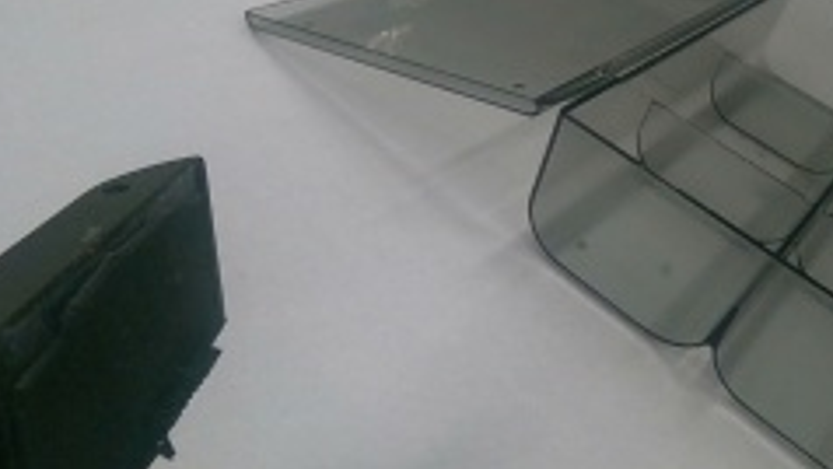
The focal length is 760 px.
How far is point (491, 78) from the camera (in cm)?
21.6
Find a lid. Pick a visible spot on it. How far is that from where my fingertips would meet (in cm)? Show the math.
Where the fingertips would meet: at (571, 185), depth: about 11.2 cm
Lid: at (523, 22), depth: about 31.6 cm
Forward = object depth - fingertip depth = 31.6 - 11.2 = 20.4 cm
Right of the fingertips: about -0.2 cm
Down from the fingertips: about -6.4 cm
Straight-line distance = sqrt(forward^2 + right^2 + down^2) = sqrt(20.4^2 + (-0.2)^2 + (-6.4)^2) = 21.4 cm
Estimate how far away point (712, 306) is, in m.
0.186
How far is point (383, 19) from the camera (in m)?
0.287
